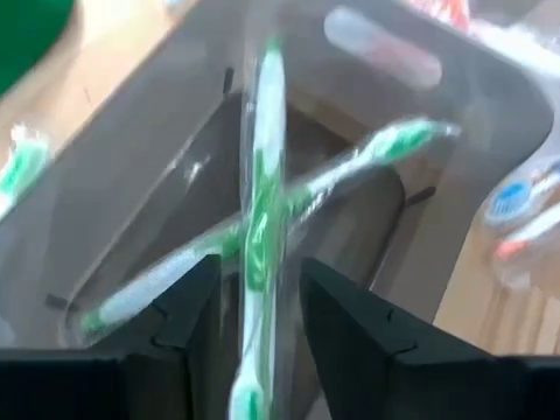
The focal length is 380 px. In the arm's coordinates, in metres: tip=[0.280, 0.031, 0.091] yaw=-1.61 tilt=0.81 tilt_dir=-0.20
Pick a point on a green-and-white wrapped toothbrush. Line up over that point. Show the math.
Green-and-white wrapped toothbrush: at (260, 175)
Going straight down, the gripper lands at: (221, 321)
Offset right in the image ≈ 0.012 m
Offset up in the image ≈ 0.056 m
Image right, in the arm's axes = (cos(yaw), sin(yaw)) = (cos(-1.61), sin(-1.61)) = (-0.039, -0.999)
Image up, in the arm's axes = (-sin(yaw), cos(yaw)) = (0.999, -0.039)
Move = offset right × image right + offset up × image up = 0.012 × (-0.039, -0.999) + 0.056 × (0.999, -0.039) = (0.055, -0.014) m
Target = tip + move = (0.280, 0.031) + (0.055, -0.014) = (0.335, 0.017) m
Length of the move = √(0.055² + (-0.014)²) = 0.057 m
Lined up before the move (within 0.02 m)? 0.057 ≥ 0.02, so no
